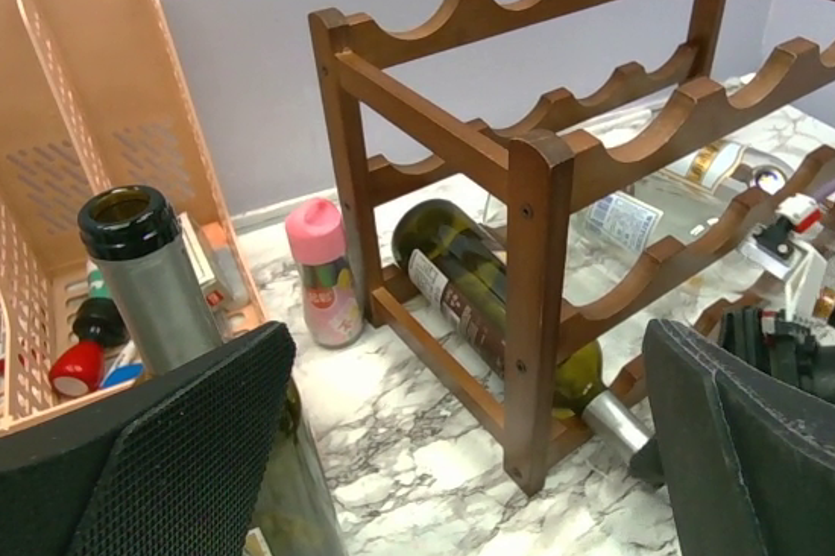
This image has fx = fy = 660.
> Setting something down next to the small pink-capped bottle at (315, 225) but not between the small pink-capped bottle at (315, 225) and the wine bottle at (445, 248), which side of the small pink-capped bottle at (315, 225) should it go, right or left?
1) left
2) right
1
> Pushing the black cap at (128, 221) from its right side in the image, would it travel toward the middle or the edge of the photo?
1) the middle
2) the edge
2
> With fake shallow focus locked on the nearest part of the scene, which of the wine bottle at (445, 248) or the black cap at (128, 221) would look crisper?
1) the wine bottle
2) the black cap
2
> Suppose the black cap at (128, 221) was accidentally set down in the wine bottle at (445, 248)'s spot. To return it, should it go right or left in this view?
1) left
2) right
1
